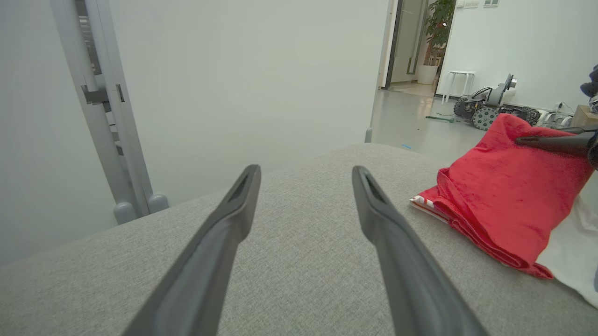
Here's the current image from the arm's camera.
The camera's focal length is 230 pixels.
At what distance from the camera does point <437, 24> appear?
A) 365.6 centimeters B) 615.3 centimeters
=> A)
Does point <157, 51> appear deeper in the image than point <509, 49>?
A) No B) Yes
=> A)
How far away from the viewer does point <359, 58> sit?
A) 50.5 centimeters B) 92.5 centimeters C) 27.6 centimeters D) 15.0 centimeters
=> B)
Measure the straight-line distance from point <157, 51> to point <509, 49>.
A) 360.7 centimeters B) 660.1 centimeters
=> A)
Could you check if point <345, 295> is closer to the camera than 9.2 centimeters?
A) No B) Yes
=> A)
